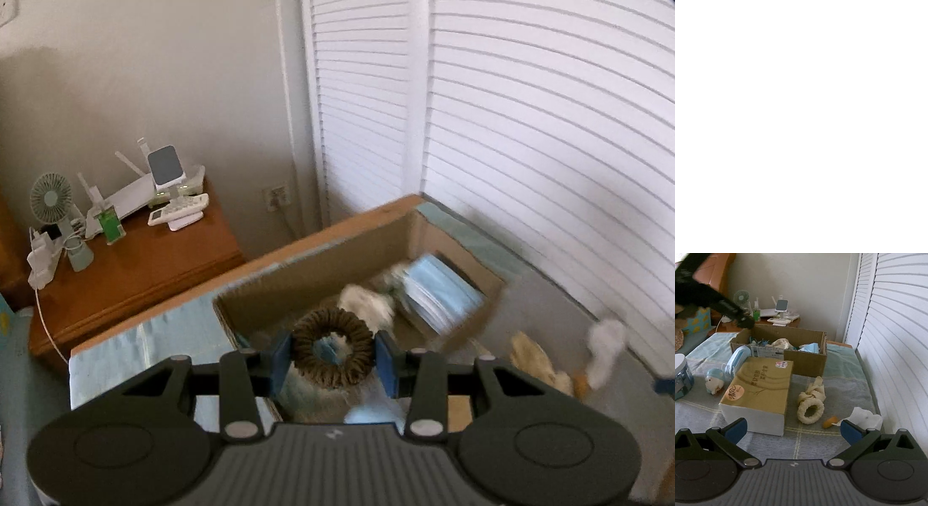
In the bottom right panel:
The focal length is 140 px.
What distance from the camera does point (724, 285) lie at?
0.73 metres

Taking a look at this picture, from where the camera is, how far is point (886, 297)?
11.65 inches

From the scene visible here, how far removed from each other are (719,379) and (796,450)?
0.20 metres

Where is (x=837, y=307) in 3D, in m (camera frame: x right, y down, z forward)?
(0.248, -0.497, 0.890)

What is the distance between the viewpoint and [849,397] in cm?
28.7

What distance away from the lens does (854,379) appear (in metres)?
0.34

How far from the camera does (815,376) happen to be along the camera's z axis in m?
0.34

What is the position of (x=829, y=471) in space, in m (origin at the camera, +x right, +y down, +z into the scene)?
(0.011, 0.036, 0.048)

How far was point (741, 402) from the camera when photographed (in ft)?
0.60

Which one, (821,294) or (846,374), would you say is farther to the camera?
(821,294)

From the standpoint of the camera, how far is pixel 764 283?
0.84 metres

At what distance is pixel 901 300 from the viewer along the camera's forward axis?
22.4 centimetres

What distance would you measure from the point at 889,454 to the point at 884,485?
0.02 metres

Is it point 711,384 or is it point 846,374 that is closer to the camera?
point 711,384

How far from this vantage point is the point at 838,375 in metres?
0.35

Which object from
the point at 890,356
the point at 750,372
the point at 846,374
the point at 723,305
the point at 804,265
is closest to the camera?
the point at 723,305

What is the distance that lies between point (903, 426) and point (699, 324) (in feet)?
3.52

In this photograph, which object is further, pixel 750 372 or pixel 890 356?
pixel 890 356

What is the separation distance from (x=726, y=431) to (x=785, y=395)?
0.395 feet

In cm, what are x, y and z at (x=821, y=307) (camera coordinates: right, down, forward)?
(14.2, -49.6, 91.0)

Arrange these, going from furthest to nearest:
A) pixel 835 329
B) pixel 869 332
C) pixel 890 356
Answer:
pixel 835 329 → pixel 869 332 → pixel 890 356

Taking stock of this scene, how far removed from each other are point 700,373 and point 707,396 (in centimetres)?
10.5

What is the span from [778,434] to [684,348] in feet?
2.43
